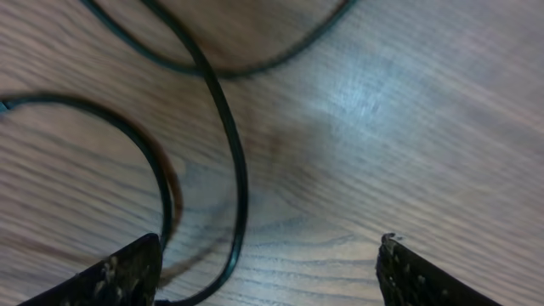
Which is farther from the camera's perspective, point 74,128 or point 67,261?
point 67,261

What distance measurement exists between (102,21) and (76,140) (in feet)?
0.199

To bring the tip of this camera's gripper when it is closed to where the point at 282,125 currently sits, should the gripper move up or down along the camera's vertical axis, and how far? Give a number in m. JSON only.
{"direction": "up", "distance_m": 0.048}

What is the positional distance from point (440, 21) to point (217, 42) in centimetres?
10.3

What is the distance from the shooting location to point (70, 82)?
13.4 cm

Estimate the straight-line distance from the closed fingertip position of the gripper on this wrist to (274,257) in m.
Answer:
0.069

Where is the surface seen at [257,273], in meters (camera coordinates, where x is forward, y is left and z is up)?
(0.162, 0.009, -0.070)

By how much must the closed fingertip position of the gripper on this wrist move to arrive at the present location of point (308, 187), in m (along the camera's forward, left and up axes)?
(0.052, -0.020, 0.016)

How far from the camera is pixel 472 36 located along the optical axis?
12.7 centimetres

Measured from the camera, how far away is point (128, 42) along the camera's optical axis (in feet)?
0.421

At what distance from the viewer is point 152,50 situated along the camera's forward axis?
0.424ft

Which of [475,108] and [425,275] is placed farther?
[475,108]

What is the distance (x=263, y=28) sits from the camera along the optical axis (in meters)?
0.126

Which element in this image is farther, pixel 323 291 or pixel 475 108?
pixel 323 291

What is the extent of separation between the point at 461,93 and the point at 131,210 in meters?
0.181

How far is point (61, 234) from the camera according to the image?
0.512ft

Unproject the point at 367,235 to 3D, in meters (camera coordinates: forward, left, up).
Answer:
(0.155, -0.053, -0.046)

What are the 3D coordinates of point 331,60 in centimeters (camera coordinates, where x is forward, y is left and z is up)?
(13.0, -2.7, 4.4)

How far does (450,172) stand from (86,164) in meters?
0.192

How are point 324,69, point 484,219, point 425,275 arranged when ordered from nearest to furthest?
point 425,275 → point 324,69 → point 484,219

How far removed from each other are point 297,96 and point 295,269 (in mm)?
99

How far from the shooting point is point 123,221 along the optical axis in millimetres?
154

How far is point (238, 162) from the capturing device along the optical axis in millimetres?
144

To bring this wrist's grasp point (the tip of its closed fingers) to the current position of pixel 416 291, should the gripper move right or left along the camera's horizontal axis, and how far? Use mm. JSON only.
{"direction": "right", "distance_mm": 38}

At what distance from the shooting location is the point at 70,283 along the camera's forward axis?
0.060 meters

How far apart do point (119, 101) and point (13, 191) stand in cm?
8.2

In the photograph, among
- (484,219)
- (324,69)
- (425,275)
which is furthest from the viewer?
(484,219)
